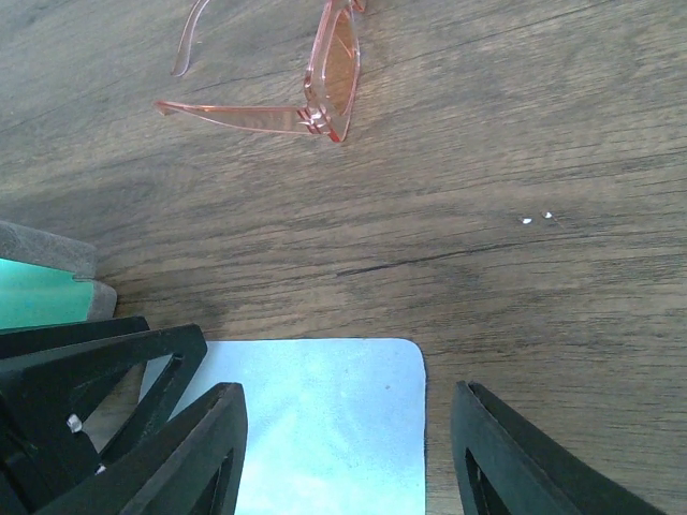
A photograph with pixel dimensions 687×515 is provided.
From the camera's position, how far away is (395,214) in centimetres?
19.0

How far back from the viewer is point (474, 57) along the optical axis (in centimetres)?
20.4

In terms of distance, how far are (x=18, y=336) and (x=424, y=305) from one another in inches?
6.50

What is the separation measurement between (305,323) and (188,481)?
0.120m

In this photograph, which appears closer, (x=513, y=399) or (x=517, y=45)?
(x=513, y=399)

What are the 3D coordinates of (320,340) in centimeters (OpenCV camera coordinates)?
(-0.9, 3.6, 18.2)

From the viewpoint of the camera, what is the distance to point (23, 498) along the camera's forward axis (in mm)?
114

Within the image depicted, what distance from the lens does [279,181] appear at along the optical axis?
0.724ft

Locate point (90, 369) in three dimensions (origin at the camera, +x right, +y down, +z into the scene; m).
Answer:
(-0.082, 0.037, 0.135)

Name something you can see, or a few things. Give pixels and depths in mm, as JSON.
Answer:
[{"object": "sunglasses", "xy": [323, 87], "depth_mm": 187}, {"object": "cloth", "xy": [323, 430], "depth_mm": 168}]

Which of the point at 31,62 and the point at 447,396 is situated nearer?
the point at 447,396

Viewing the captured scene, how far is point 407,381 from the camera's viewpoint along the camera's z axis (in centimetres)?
16.3

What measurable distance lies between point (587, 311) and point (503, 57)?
125mm

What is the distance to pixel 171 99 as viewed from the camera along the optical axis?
0.279 metres

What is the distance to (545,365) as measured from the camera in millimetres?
148

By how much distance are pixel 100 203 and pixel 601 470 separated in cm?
29.3

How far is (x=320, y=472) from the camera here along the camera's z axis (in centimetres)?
16.3
